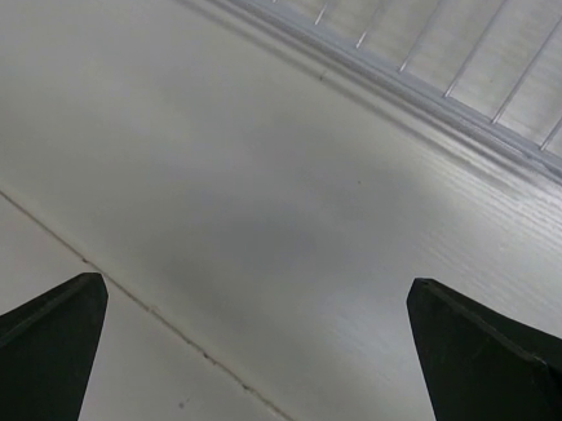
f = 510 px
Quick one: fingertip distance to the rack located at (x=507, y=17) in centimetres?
24.5 centimeters
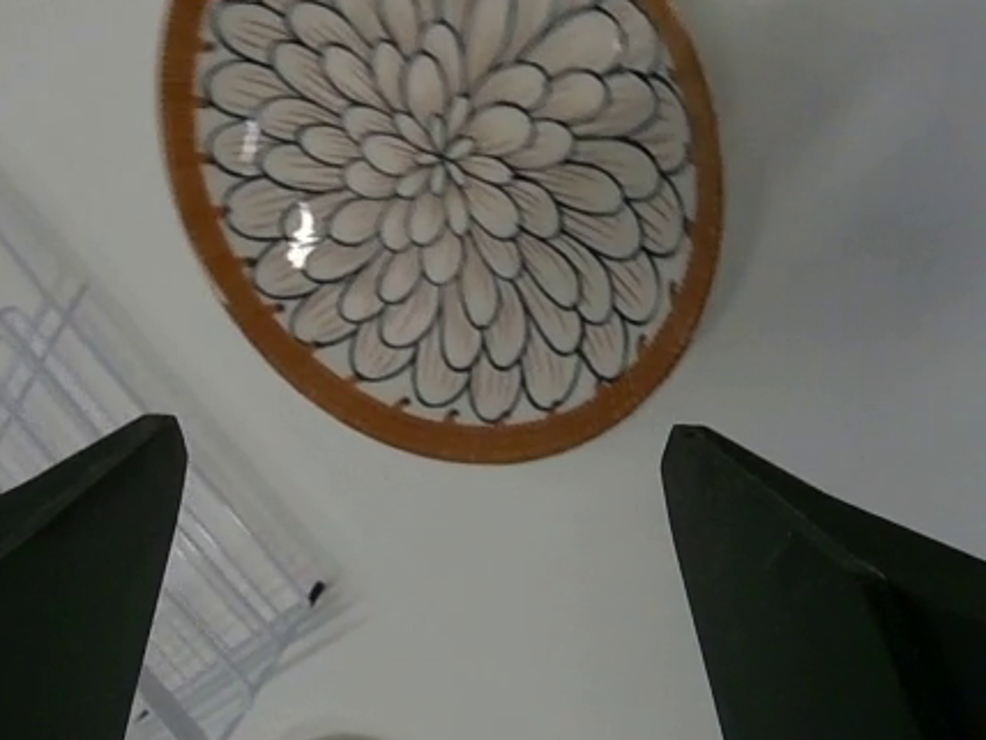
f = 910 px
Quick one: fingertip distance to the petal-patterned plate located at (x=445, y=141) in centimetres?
18.2 centimeters
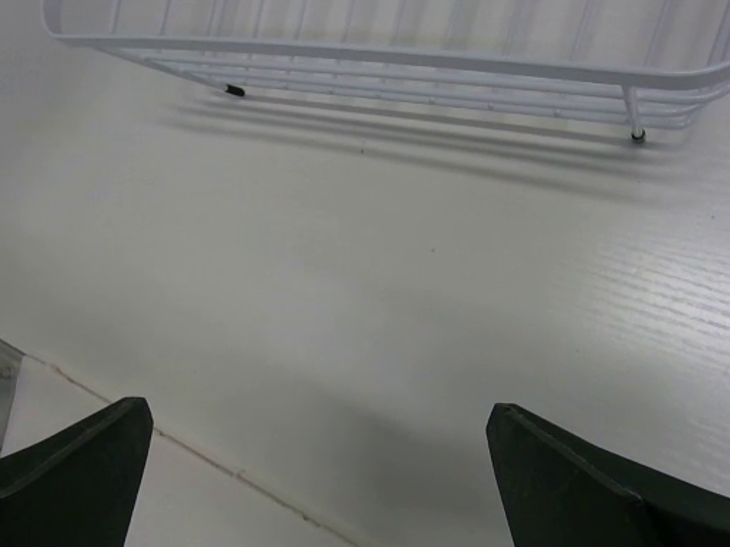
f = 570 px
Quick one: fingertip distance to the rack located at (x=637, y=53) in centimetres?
22.4 centimeters
